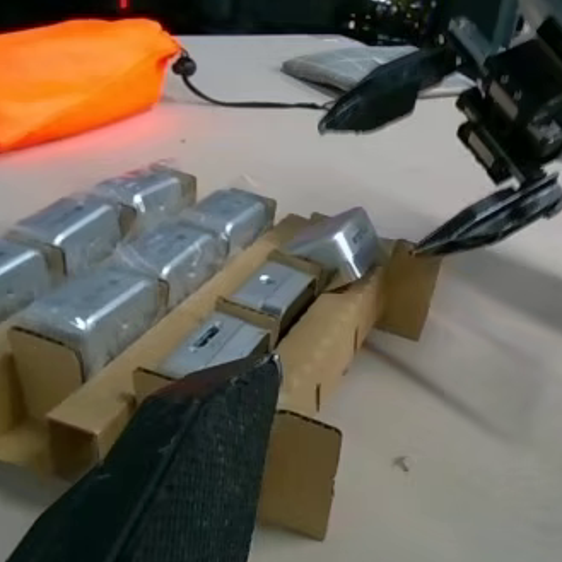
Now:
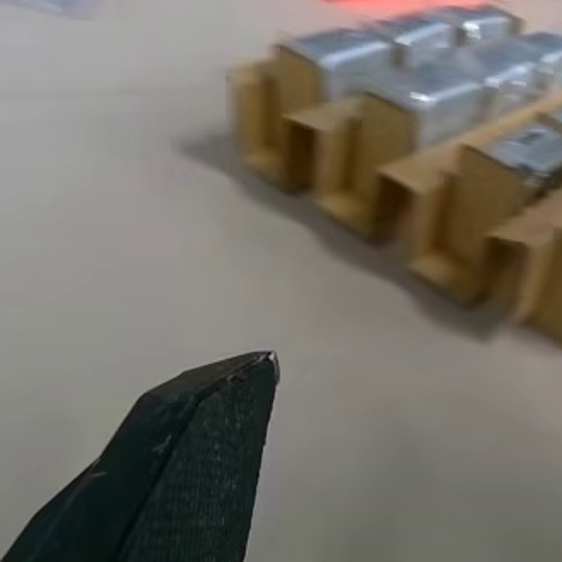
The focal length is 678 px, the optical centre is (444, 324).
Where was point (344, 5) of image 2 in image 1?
[5, 164]
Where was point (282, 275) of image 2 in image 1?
out of view
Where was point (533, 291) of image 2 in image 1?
hidden
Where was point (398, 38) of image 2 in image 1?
[52, 238]
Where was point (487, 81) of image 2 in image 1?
[159, 272]
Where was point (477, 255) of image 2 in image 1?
hidden
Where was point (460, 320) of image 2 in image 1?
hidden
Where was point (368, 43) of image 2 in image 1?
[14, 256]
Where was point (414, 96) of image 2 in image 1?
[71, 322]
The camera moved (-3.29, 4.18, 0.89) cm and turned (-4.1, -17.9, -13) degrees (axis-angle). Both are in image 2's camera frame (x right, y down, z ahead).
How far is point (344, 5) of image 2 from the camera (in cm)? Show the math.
Same point in image 1: (5, 164)
Lens distortion: too large to triangulate
Depth by eye ≈ 43.7 cm
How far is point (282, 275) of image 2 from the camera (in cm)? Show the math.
Same point in image 1: out of view, so can't triangulate
Depth by eye ≈ 22.0 cm
